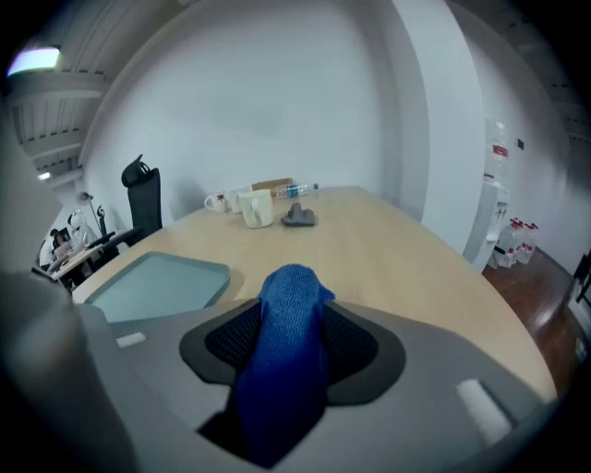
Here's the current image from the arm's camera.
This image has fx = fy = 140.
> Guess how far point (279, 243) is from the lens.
28 centimetres
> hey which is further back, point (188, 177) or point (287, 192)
point (188, 177)
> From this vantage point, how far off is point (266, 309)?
8 centimetres
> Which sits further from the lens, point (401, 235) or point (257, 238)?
point (257, 238)
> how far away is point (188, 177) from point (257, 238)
109 centimetres
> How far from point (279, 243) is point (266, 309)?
20 centimetres
